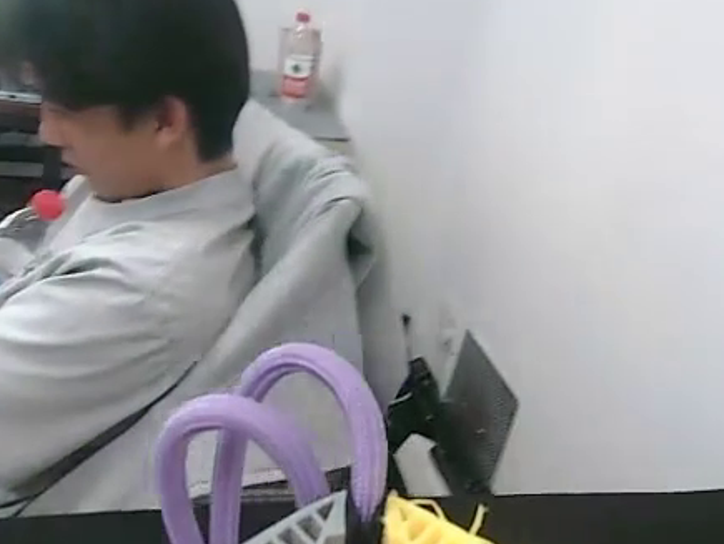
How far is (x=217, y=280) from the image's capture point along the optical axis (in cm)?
71.3

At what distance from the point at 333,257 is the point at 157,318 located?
0.565 feet

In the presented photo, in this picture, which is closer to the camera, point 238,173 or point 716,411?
point 716,411

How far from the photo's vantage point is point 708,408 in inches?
22.89

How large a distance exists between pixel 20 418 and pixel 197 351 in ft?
0.51

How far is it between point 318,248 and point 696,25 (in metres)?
0.37

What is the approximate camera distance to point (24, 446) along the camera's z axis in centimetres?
66.8

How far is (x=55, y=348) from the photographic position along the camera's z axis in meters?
0.67

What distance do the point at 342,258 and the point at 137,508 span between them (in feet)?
0.98

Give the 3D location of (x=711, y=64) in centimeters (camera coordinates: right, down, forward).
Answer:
(26.9, -16.0, 58.0)

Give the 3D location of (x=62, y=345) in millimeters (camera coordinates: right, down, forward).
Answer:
(-261, 64, 672)

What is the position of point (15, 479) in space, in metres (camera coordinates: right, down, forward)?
(-0.304, 0.183, 0.676)

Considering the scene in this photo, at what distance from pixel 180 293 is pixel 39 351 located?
0.426 ft

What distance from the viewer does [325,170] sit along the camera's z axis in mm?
769

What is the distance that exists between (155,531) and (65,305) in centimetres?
23.1

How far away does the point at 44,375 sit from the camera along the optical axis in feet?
2.20

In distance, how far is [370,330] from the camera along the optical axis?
33.84 inches

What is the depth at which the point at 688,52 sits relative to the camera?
0.61m

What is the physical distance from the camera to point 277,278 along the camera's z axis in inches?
28.13
